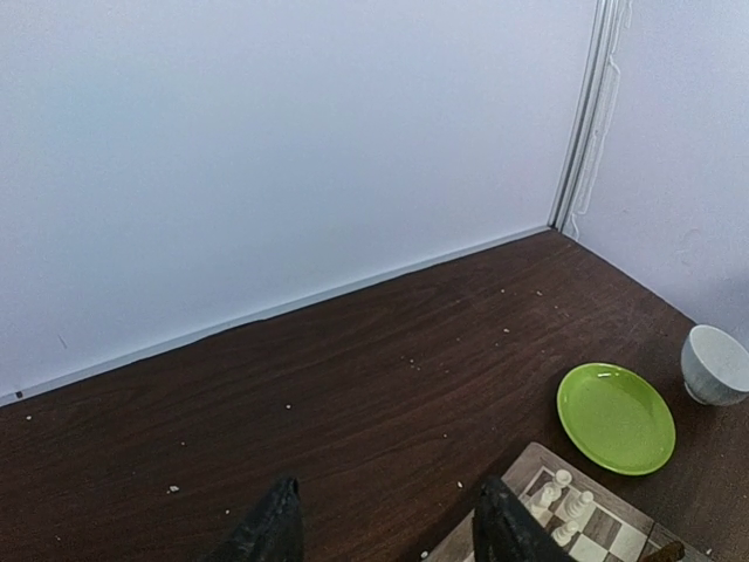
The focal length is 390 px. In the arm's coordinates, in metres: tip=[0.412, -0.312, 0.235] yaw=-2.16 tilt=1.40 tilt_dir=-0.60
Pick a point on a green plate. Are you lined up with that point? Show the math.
Green plate: at (614, 416)
Where the gripper would land, going straight down: below the picture
Error right in the picture ~ 0.263 m
Error up in the picture ~ 0.183 m
Picture right, in the arm's axes = (cos(yaw), sin(yaw)) = (cos(-2.16), sin(-2.16)) = (-0.556, -0.831)
Picture up, in the arm's axes = (-sin(yaw), cos(yaw)) = (0.831, -0.556)
Move = error right * picture right + error up * picture up = 0.263 * (-0.556, -0.831) + 0.183 * (0.831, -0.556) = (0.006, -0.320) m
New position = tip + move = (0.412, -0.312) + (0.006, -0.320) = (0.418, -0.632) m
Length of the move = sqrt(0.006**2 + (-0.320)**2) = 0.320 m
Lined up (within 0.02 m)? 0.320 >= 0.02, so no
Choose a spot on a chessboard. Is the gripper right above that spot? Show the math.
Chessboard: at (617, 533)
Where the gripper would land, going straight down: below the picture
Error right in the picture ~ 0.202 m
Error up in the picture ~ 0.045 m
Picture right, in the arm's axes = (cos(yaw), sin(yaw)) = (cos(-2.16), sin(-2.16)) = (-0.556, -0.831)
Picture up, in the arm's axes = (-sin(yaw), cos(yaw)) = (0.831, -0.556)
Move = error right * picture right + error up * picture up = 0.202 * (-0.556, -0.831) + 0.045 * (0.831, -0.556) = (-0.075, -0.193) m
New position = tip + move = (0.412, -0.312) + (-0.075, -0.193) = (0.337, -0.505) m
Length of the move = sqrt((-0.075)**2 + (-0.193)**2) = 0.207 m
Lined up (within 0.02 m)? 0.207 >= 0.02, so no
